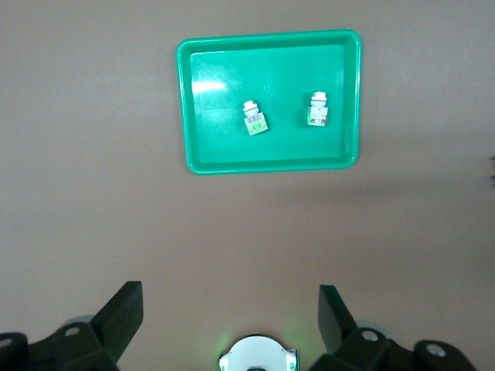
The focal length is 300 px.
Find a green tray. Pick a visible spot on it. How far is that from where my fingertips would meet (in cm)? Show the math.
Where the fingertips would meet: at (231, 302), depth ≈ 16.4 cm
Green tray: at (275, 69), depth ≈ 57.1 cm
Ahead = object depth - fingertip depth = 57.1 - 16.4 = 40.7 cm
Right of the fingertips ≈ 5.9 cm
Down from the fingertips ≈ -28.9 cm
Distance = √(ahead² + right² + down²) = √(40.7² + 5.9² + (-28.9)²) = 50.3 cm
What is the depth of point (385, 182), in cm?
62.3
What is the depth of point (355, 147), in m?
0.58
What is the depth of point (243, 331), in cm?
71.9
